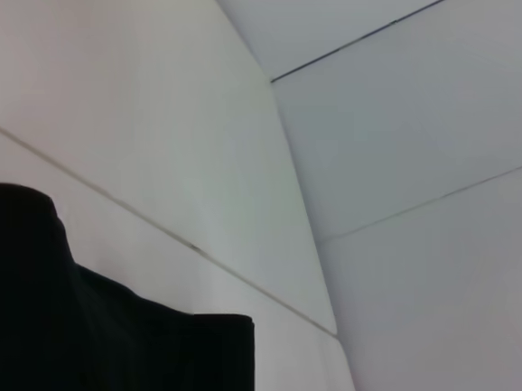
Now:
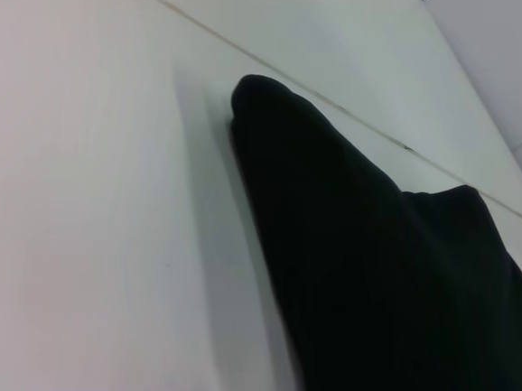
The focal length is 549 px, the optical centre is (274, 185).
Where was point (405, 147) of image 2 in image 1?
[192, 248]
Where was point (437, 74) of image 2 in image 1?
[261, 163]
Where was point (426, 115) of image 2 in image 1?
[232, 209]
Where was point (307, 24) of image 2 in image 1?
[115, 106]
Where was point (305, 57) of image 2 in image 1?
[97, 145]
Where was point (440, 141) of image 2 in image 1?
[237, 238]
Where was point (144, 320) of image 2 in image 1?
out of view
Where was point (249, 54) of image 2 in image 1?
[15, 142]
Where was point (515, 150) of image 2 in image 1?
[320, 244]
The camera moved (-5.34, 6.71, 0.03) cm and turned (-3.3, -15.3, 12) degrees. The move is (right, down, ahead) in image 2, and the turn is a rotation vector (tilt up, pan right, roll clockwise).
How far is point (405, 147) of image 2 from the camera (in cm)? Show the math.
Same point in image 1: (192, 248)
Lens distortion: small
With the camera's turn undone = (192, 248) rotated by (3.3, 15.3, -12) degrees = (350, 216)
Parallax in y = 216 − 147 = 69 px
Pixels from centre = 216 − 185 = 31 px
Depth = (focal length × move down − pixels from centre × move ahead) / parallax = (549 × 6.71 − 31 × 0.03) / 69 = (3683.79 − 0.93) / 69 = 3682.86 / 69 = 53.4 cm
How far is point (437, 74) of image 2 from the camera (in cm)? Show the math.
Same point in image 1: (261, 163)
Lens distortion: small
With the camera's turn undone = (261, 163) rotated by (3.3, 15.3, -12) degrees = (402, 118)
Parallax in y = 118 − 74 = 44 px
Pixels from centre = 118 − 185 = -67 px
Depth = (focal length × move down − pixels from centre × move ahead) / parallax = (549 × 6.71 − (-67) × 0.03) / 44 = (3683.79 − (-2.01)) / 44 = 3685.8 / 44 = 83.8 cm
